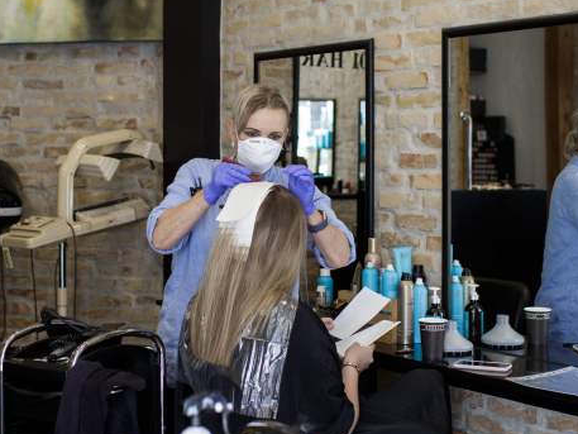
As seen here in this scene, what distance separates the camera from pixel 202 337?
9.91ft

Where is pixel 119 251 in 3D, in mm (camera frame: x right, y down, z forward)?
(-839, 169, 5567)

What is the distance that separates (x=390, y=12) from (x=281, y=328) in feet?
5.27

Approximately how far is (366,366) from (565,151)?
910mm

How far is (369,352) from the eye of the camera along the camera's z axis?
10.9ft

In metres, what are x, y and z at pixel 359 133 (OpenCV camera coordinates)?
(0.27, -0.32, 4.25)

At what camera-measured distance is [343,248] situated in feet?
12.7

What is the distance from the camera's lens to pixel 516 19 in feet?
11.9

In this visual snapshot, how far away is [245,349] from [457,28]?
58.1 inches

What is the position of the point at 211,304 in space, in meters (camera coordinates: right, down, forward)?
(-0.20, 0.23, 3.00)

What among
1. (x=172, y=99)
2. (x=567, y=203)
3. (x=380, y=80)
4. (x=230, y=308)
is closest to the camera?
(x=230, y=308)

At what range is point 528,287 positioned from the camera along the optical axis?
3690 millimetres

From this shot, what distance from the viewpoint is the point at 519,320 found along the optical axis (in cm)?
372

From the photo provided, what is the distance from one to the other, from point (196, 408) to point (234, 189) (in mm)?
1126

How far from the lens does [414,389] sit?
340 cm

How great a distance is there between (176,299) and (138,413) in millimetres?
510

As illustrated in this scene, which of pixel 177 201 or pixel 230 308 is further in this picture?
pixel 177 201

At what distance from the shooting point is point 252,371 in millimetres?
2943

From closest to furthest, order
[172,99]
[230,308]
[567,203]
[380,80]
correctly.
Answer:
[230,308], [567,203], [380,80], [172,99]

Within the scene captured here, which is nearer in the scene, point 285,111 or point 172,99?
point 285,111

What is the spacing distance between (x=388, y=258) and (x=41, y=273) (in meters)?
2.27

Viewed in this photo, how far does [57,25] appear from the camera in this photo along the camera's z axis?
18.1 ft

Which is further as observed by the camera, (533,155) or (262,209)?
(533,155)
